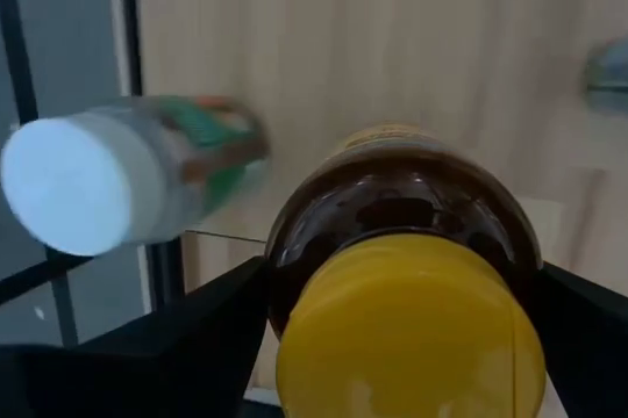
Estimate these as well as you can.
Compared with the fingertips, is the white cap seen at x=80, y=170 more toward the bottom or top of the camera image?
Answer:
Top
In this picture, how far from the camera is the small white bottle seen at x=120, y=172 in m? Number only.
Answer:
0.124
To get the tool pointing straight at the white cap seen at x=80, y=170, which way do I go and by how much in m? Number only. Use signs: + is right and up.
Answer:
(-0.099, 0.028)
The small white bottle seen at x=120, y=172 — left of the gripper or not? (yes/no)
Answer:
Yes
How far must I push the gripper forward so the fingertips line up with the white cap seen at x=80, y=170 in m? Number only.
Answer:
0.016
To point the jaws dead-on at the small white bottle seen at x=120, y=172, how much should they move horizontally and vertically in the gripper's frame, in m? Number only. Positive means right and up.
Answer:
(-0.092, 0.025)
